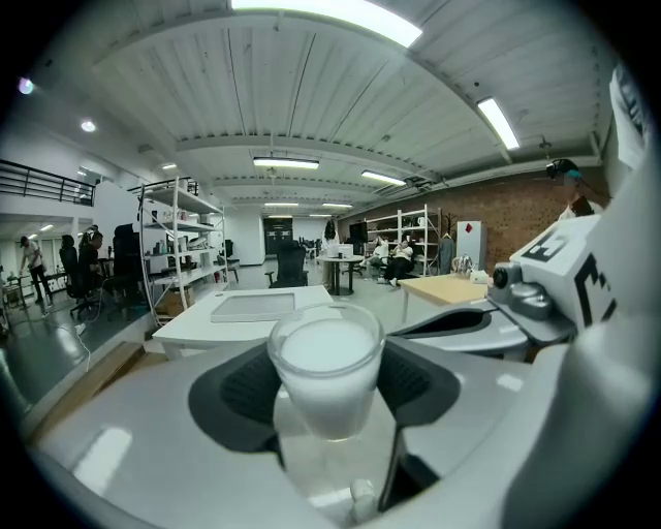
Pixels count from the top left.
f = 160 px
Out of the surface at (289,259) and the tray at (252,305), the one further from the camera is the surface at (289,259).
The surface at (438,168) sits 2.88 meters from the camera.
In this image, the depth of the surface at (186,293) is roughly 1.45 meters.
Looking at the surface at (422,286) and the surface at (335,158), what sits nearer the lens is the surface at (422,286).
The surface at (219,288) has a depth from the camera of 2.70 meters.
The z-distance from the camera to the surface at (395,269) is 3.39 meters.
